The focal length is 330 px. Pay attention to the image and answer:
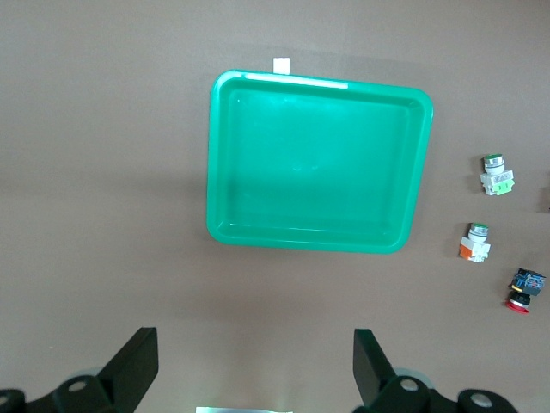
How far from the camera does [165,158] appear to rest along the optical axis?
1.719 feet

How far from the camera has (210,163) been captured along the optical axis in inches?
19.74

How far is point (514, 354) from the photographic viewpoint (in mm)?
669

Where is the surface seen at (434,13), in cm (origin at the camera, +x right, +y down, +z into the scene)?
(23.2, -29.1, 48.9)

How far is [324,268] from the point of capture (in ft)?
1.941

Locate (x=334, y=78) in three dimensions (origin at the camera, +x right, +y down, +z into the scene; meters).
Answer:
(0.087, -0.200, 0.506)

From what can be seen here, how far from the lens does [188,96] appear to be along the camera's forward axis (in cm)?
50.1

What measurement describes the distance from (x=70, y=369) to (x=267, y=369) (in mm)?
371

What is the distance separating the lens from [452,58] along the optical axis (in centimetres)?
50.7

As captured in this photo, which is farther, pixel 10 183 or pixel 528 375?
pixel 528 375

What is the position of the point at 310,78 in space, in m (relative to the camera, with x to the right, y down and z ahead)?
(0.047, -0.189, 0.478)

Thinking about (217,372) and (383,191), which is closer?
(383,191)

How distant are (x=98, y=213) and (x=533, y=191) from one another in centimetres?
74.1

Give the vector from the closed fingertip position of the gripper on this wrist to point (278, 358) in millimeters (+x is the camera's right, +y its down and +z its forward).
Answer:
(13, 222, 474)

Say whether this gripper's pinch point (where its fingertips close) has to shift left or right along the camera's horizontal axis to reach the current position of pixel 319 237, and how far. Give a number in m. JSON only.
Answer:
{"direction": "right", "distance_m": 0.079}

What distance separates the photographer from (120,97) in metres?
0.496

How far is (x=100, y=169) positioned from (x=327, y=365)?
1.778ft

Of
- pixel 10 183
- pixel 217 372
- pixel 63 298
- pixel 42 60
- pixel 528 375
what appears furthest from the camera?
pixel 528 375

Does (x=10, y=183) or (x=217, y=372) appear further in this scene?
(x=217, y=372)

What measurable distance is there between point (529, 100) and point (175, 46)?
56.0 cm

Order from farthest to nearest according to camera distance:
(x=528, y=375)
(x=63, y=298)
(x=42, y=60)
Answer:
(x=528, y=375) → (x=63, y=298) → (x=42, y=60)

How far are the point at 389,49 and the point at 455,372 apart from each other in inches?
24.81

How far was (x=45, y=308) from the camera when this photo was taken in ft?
1.910

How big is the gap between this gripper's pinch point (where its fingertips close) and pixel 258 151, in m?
0.396

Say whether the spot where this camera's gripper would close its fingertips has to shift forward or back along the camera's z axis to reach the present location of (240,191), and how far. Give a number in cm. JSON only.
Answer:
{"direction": "forward", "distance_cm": 38.0}

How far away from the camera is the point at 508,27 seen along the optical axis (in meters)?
0.500

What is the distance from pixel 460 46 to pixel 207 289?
22.35 inches
